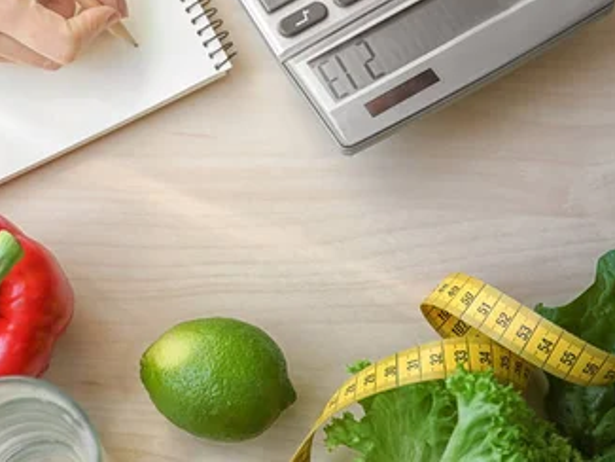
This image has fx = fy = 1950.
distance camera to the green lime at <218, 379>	0.797 m
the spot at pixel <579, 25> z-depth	0.843 m
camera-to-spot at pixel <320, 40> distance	0.854 m
